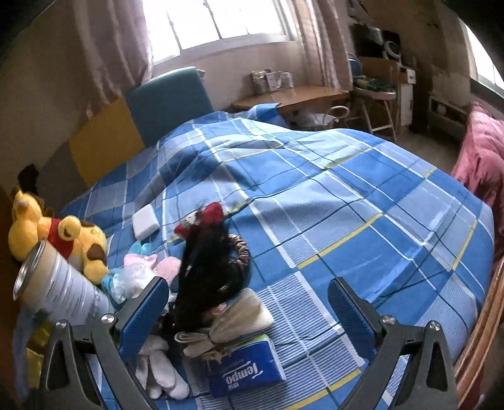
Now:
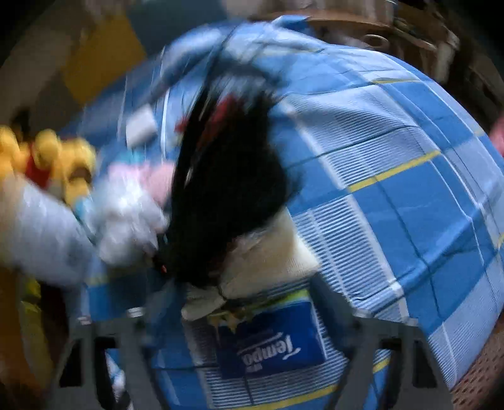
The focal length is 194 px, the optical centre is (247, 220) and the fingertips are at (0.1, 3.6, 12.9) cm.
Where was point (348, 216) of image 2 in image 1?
[296, 286]
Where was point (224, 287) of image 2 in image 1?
[212, 334]
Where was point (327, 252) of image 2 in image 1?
[282, 312]
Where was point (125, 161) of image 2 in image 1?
[136, 252]
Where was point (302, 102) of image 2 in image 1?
[263, 205]
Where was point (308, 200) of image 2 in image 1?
[267, 279]
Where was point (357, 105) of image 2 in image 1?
[307, 198]
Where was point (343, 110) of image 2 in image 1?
[295, 205]
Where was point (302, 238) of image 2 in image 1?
[263, 304]
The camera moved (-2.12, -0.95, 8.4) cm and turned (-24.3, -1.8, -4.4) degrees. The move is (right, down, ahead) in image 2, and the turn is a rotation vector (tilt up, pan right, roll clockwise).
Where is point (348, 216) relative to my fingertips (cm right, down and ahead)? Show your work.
Match in image 1: (296, 286)
Lens distortion: too large to triangulate
Depth ≈ 14.7 cm
Right of the camera ≈ 8.4 cm
Down from the camera ≈ -0.3 cm
Offset = (right, down, depth) − fingertips = (8.4, -0.3, 14.7) − (0.1, 3.6, 12.9) = (8.3, -3.9, 1.8) cm
Between the fingers? no
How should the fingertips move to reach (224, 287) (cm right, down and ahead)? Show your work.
Match in image 1: (212, 334)
Lens distortion: too large to triangulate
Depth ≈ 10.8 cm
Right of the camera ≈ -1.4 cm
Down from the camera ≈ 3.9 cm
Offset = (right, down, depth) − fingertips = (-1.4, 3.9, 10.8) − (0.1, 3.6, 12.9) = (-1.5, 0.3, -2.1) cm
Between the fingers? yes
